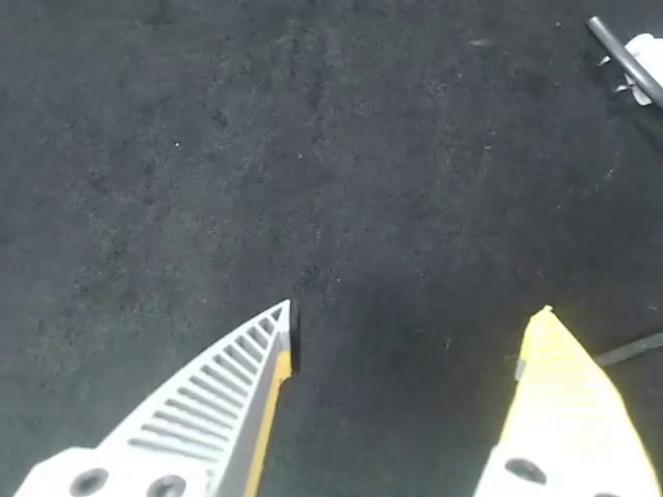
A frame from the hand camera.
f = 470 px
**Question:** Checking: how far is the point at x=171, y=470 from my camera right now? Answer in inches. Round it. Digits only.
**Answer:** 3

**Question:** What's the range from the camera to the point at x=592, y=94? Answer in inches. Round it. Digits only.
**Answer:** 7

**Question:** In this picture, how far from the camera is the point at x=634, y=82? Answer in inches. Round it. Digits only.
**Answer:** 7

